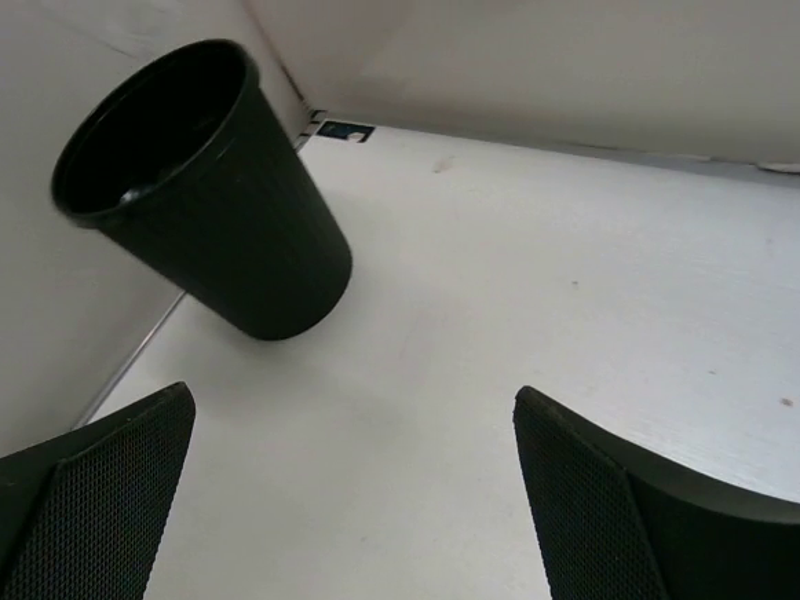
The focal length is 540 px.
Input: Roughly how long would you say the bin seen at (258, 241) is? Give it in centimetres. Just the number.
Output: 32.5
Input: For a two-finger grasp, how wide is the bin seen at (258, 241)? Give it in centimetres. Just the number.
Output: 19.4
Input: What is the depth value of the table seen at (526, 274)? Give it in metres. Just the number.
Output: 0.582
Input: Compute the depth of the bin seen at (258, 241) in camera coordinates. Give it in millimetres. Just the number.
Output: 536
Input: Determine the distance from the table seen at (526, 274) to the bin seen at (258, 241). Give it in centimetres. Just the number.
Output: 28.5
